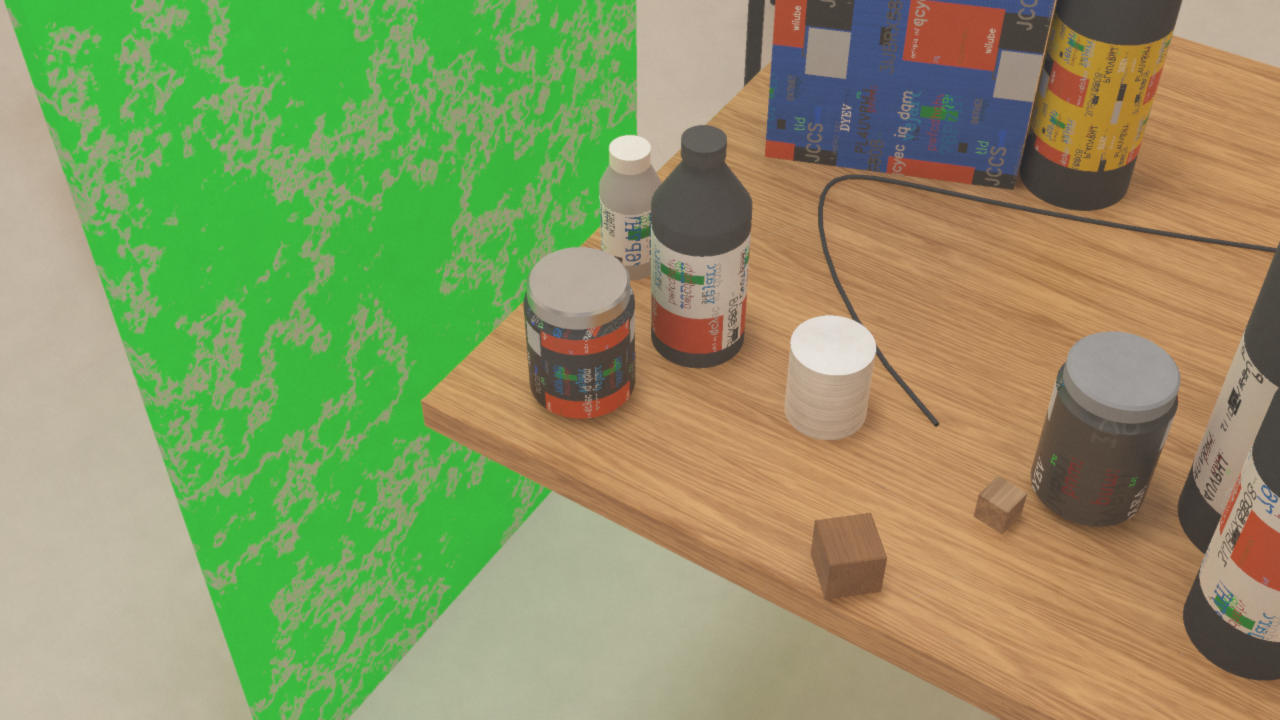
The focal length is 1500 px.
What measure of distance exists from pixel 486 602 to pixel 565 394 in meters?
0.98

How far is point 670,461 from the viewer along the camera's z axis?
3.336 ft

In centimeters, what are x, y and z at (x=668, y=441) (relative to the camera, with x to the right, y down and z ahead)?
(2.0, 5.6, 103.0)

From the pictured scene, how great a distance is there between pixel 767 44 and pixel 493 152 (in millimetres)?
1363

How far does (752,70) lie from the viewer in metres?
2.61

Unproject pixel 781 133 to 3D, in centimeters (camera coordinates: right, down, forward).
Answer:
(11.6, -18.6, 123.2)

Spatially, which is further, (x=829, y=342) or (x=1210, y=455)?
(x=829, y=342)

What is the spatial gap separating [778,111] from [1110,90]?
258 millimetres

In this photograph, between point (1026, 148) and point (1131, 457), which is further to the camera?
point (1026, 148)

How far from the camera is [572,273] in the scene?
39.36 inches

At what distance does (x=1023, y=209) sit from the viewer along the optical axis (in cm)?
120.0

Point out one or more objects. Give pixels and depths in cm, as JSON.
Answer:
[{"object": "jar", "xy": [1105, 428], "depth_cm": 90.8}, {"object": "bottle", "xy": [628, 204], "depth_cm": 109.3}]

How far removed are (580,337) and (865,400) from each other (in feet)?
0.66

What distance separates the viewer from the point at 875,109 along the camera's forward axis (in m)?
1.20

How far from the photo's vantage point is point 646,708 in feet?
6.01

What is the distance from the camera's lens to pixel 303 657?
1.67 metres

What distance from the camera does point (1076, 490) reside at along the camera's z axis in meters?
0.95

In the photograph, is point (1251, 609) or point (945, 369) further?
point (945, 369)
